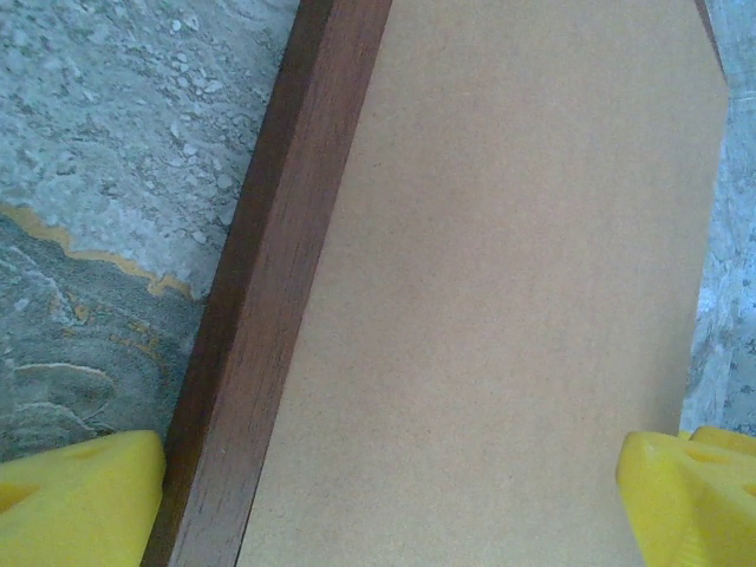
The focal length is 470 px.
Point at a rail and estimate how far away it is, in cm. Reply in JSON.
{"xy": [254, 343], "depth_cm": 9.7}
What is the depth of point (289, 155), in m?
0.100
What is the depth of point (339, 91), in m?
0.109
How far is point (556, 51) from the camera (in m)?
0.186
